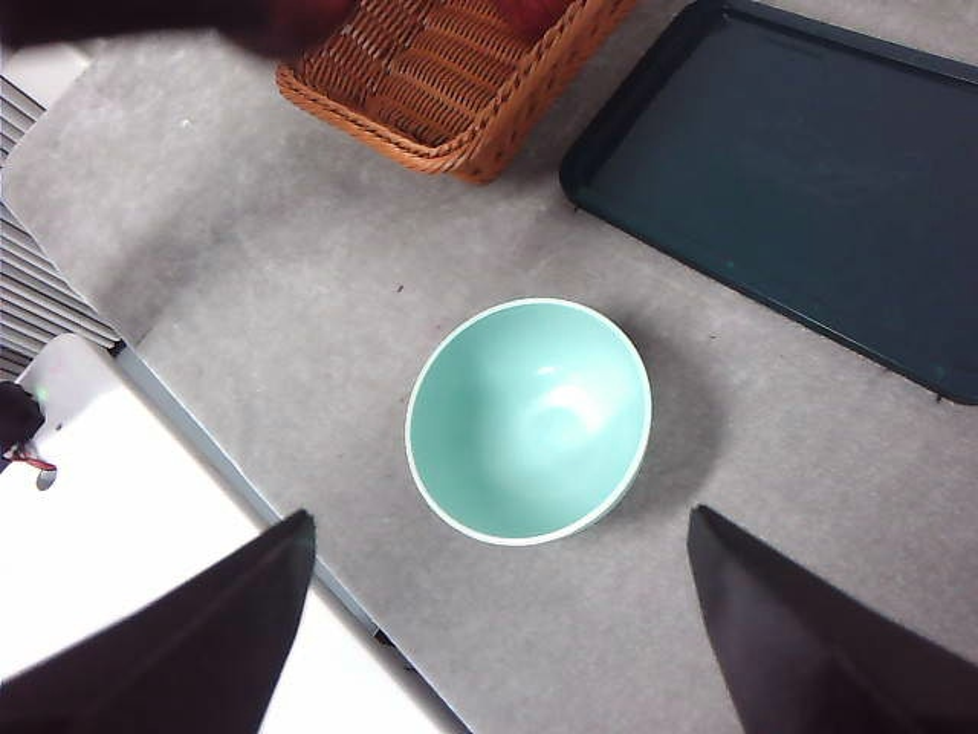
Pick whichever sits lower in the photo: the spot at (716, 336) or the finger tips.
the finger tips
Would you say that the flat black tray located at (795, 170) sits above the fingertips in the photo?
yes
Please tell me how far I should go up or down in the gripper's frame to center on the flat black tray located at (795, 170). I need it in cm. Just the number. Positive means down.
-3.5
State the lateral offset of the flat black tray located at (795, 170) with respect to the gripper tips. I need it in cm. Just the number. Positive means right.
+15.7
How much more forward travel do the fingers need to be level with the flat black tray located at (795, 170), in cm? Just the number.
27.9
